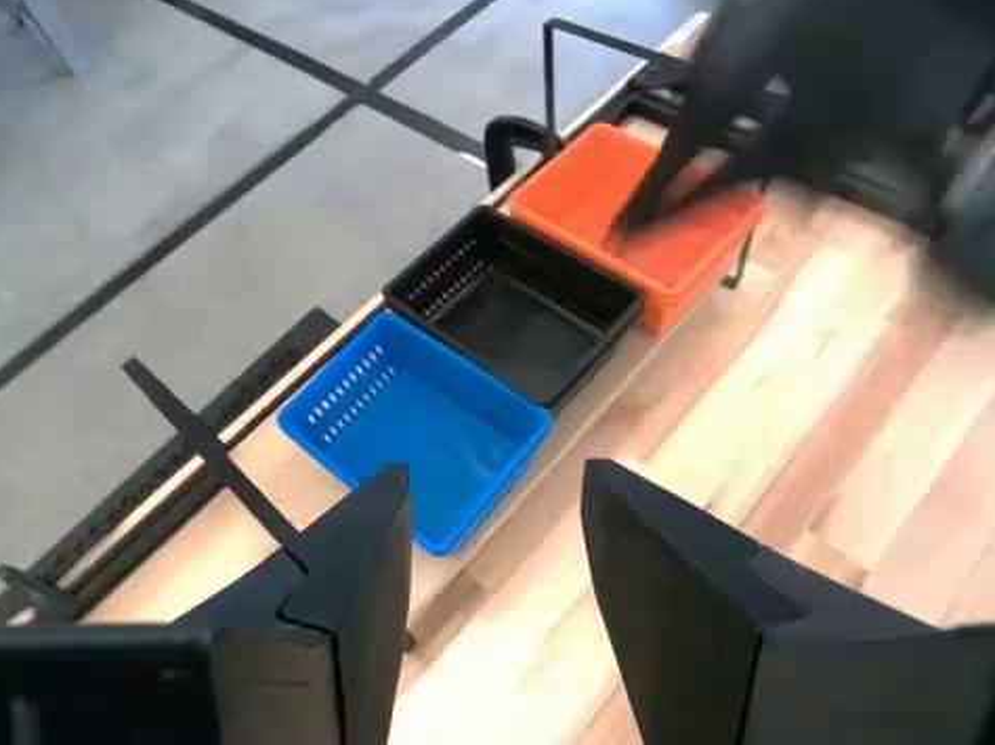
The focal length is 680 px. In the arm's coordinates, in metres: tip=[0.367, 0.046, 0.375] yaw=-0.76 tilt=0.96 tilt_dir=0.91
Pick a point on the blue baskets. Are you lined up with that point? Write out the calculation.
Blue baskets: at (416, 418)
Where the gripper would land if it went straight down: below the image
Offset right in the image: about -0.072 m
Offset up in the image: about 0.220 m
Image right, in the arm's axes = (cos(yaw), sin(yaw)) = (cos(-0.76), sin(-0.76)) = (0.725, -0.689)
Image up, in the arm's axes = (-sin(yaw), cos(yaw)) = (0.689, 0.725)
Move = offset right * image right + offset up * image up = -0.072 * (0.725, -0.689) + 0.220 * (0.689, 0.725) = (0.099, 0.209) m
Goal = tip + move = (0.367, 0.046) + (0.099, 0.209) = (0.466, 0.255) m
Length of the move = sqrt(0.099^2 + 0.209^2) = 0.231 m
Lined up (within 0.02 m)? 0.231 >= 0.02, so no
